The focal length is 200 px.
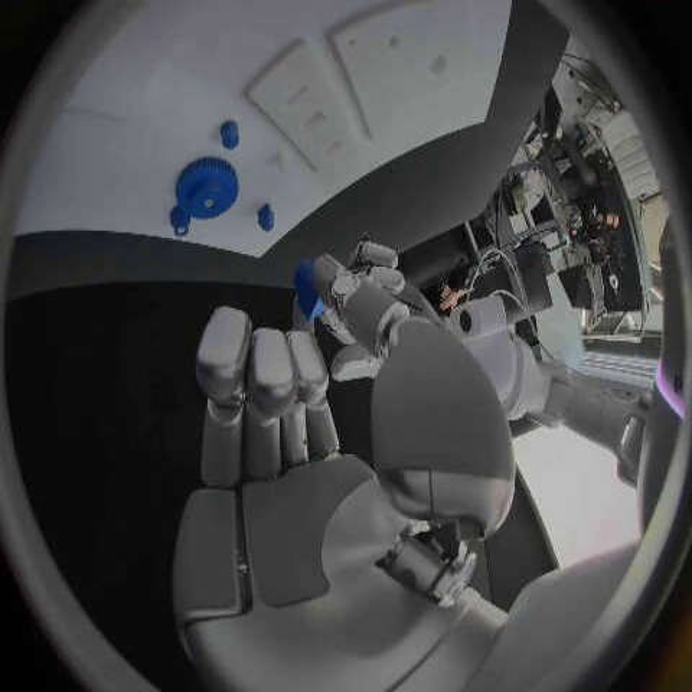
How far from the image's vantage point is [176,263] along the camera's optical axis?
8.44 inches

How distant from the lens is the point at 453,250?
1.176 meters

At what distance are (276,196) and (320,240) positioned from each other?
16.6 cm

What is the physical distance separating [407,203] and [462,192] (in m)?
0.144

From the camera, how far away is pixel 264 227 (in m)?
0.211

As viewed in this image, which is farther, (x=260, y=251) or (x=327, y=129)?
(x=260, y=251)

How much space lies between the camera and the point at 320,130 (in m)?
0.136

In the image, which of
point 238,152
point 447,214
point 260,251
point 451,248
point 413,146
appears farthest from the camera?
point 451,248

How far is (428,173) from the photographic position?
0.256 metres

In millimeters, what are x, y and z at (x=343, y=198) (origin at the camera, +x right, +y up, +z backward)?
(6, 177, -263)

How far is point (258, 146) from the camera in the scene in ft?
0.436

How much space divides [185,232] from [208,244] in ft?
0.238

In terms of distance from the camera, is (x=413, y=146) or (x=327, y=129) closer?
(x=327, y=129)

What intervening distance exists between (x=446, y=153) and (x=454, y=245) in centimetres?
119.5

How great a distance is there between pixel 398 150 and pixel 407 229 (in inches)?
11.44

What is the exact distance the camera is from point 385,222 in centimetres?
38.7

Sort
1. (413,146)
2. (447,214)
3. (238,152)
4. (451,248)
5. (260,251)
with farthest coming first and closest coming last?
(451,248)
(447,214)
(260,251)
(413,146)
(238,152)

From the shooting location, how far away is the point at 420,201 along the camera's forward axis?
13.22 inches

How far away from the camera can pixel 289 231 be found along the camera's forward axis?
0.949 ft

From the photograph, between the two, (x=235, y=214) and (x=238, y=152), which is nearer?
(x=238, y=152)

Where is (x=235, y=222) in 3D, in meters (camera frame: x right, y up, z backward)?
(-0.134, 0.125, -0.210)

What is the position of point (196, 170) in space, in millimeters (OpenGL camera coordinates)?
(-121, 117, -112)
